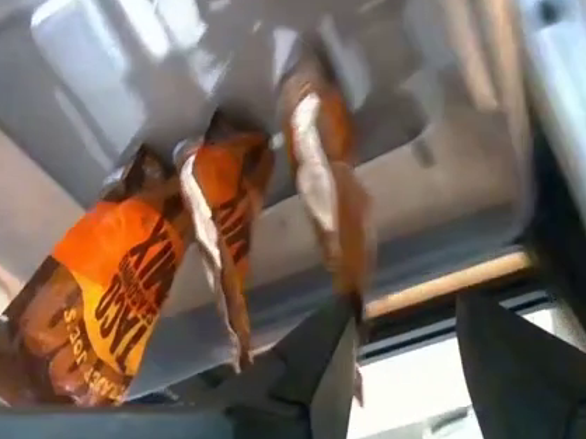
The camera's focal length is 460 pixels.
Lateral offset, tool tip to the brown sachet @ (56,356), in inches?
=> Roughly 3.7 in to the left for the brown sachet @ (56,356).
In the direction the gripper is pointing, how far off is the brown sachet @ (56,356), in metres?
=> About 0.011 m along the axis.
